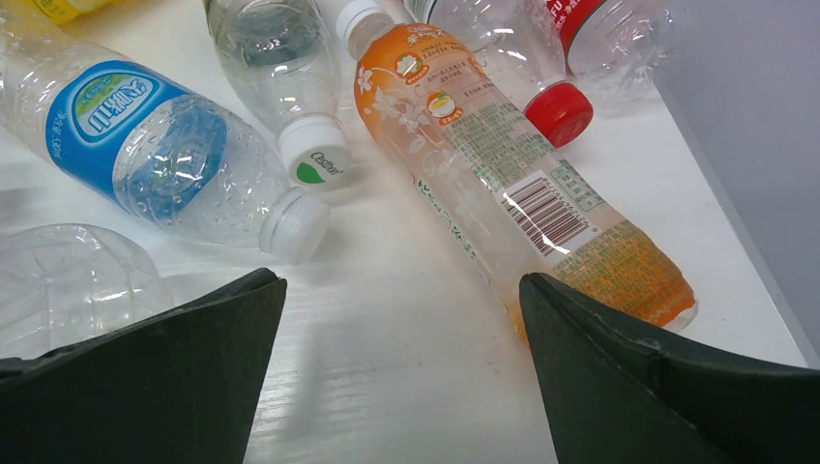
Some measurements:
Question: Gripper tips nearest to the red-capped bottle seen at (520, 64) or the blue-label bottle seen at (146, 145)? Use a full sentence.
Answer: Between the red-capped bottle seen at (520, 64) and the blue-label bottle seen at (146, 145), my fingertips are closest to the blue-label bottle.

Question: Would the gripper have to move left or right to meet the orange bottle seen at (512, 185)? Use a full sentence.
Answer: Compared with the jaws, the orange bottle seen at (512, 185) is off to the right.

Question: Need depth of the orange bottle seen at (512, 185) from the camera. Use a full sentence.
Answer: The orange bottle seen at (512, 185) has a depth from the camera of 16.4 centimetres.

